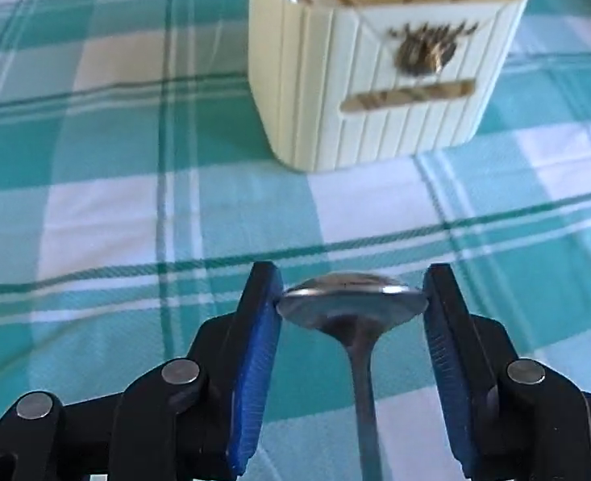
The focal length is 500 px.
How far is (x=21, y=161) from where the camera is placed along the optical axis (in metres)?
0.318

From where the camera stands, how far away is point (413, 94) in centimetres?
28.9

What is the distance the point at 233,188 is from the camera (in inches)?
12.46

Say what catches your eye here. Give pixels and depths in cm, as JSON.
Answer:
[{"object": "metal spoon", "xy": [354, 301], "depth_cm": 11.0}, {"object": "cream utensil box", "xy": [386, 69], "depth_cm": 26.6}, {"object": "checked tablecloth", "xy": [72, 182], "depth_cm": 31.1}]

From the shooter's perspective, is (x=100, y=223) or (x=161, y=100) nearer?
(x=100, y=223)

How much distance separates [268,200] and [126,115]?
5.22 inches

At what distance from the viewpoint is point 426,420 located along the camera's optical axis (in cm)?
23.9

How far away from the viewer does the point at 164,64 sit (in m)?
0.383

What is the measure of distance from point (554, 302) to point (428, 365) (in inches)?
3.69

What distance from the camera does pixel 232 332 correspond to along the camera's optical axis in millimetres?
96

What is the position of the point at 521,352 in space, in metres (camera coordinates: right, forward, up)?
(0.125, 0.258, -0.068)

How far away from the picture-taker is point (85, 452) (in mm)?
74

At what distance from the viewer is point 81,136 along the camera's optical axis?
33.4 centimetres

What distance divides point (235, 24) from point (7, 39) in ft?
0.757

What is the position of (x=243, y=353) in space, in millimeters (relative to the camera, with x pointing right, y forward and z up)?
(-10, 89, -21)

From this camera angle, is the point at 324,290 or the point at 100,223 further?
the point at 100,223

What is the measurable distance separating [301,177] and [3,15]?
0.378 meters

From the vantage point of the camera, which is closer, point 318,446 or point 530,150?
point 318,446
